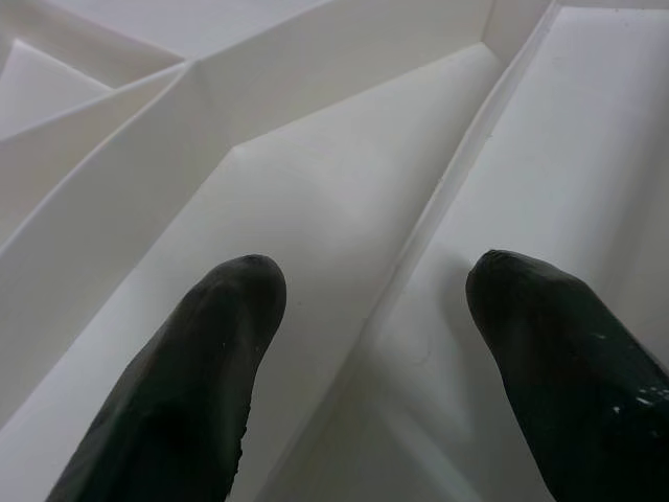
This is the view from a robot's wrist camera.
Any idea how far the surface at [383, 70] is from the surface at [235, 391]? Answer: approx. 126 mm
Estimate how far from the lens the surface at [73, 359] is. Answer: approx. 110 mm
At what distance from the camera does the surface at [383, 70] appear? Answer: approx. 154 mm
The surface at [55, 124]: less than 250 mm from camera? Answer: yep
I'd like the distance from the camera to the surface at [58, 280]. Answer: approx. 103 mm
